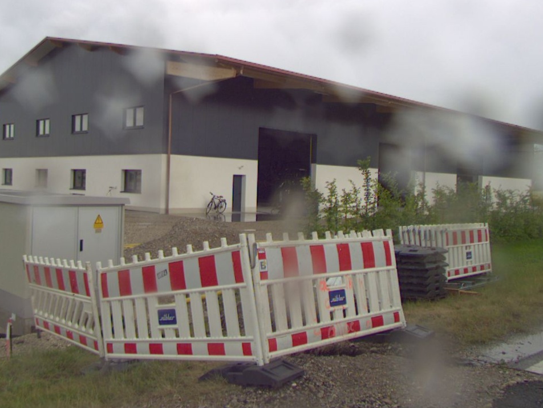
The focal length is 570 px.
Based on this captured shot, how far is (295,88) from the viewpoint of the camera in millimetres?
37079

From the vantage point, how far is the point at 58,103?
3596cm

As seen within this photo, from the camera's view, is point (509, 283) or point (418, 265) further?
point (509, 283)

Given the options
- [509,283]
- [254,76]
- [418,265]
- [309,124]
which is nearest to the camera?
[418,265]

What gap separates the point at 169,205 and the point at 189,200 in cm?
154

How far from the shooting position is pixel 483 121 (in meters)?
53.5

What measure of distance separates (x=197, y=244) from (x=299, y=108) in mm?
24024

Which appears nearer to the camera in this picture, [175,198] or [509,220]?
[509,220]

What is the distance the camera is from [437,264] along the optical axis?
393 inches

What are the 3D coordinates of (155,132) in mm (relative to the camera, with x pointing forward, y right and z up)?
(29289, -6099, 3631)

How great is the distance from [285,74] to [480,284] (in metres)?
18.6

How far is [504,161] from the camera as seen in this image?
63.9 meters

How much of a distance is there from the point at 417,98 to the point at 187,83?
1619cm

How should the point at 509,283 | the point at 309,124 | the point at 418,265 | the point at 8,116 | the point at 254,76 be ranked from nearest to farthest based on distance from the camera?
1. the point at 418,265
2. the point at 509,283
3. the point at 254,76
4. the point at 309,124
5. the point at 8,116

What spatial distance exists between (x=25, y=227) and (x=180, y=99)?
2188 cm

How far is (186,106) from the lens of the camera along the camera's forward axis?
30067mm

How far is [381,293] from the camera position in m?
10.6

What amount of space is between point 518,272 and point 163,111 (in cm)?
1965

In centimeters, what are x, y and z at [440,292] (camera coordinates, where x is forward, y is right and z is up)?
(1012, 275, -142)

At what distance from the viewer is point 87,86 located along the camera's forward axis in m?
33.6

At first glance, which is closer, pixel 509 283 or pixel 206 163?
pixel 509 283

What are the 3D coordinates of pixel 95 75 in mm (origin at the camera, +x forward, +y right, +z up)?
(32925, -10609, 7478)

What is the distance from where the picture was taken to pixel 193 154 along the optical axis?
100ft
